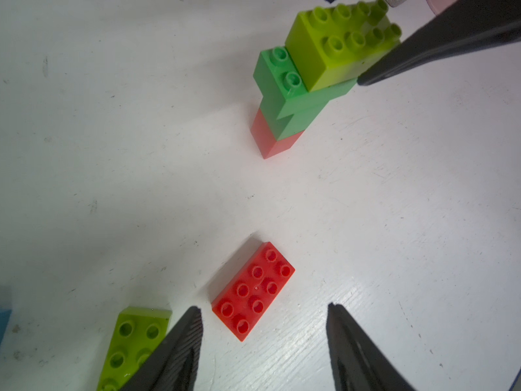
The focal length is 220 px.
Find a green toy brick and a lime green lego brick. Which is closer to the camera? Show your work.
Green toy brick: pixel (340, 38), depth ≈ 10.9 cm
Lime green lego brick: pixel (140, 331), depth ≈ 14.1 cm
Compare the depths: 10.9 < 14.1
Closer to the camera: green toy brick
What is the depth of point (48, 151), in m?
0.167
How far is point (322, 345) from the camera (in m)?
0.191
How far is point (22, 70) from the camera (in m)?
0.174
